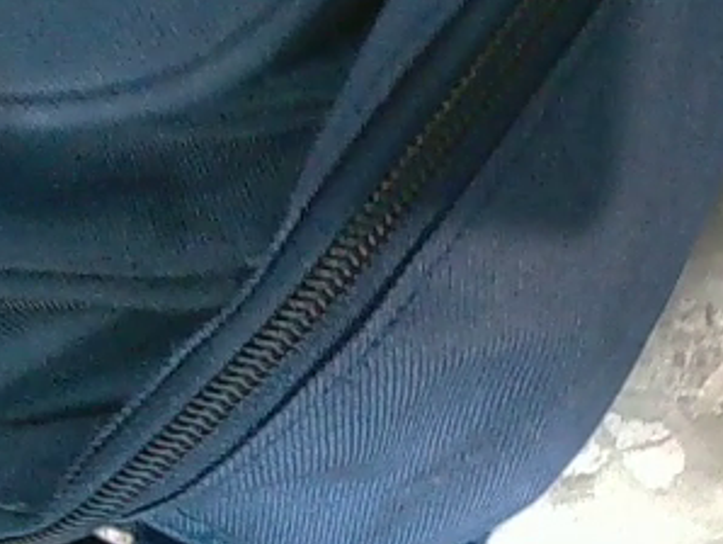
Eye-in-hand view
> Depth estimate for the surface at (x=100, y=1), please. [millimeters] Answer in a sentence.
In this image, the depth of the surface at (x=100, y=1) is roughly 138 mm.
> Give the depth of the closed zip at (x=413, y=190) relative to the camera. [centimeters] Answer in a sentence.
The camera is separated from the closed zip at (x=413, y=190) by 10.9 cm.
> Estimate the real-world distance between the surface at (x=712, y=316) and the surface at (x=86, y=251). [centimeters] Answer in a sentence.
Taking depth into account, the surface at (x=712, y=316) and the surface at (x=86, y=251) are 10.7 cm apart.
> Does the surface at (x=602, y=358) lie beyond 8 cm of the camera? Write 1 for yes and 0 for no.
1
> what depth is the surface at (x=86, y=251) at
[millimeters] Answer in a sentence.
The camera is separated from the surface at (x=86, y=251) by 155 mm.
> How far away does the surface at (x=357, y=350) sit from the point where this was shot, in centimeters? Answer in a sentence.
The surface at (x=357, y=350) sits 11.7 cm from the camera.
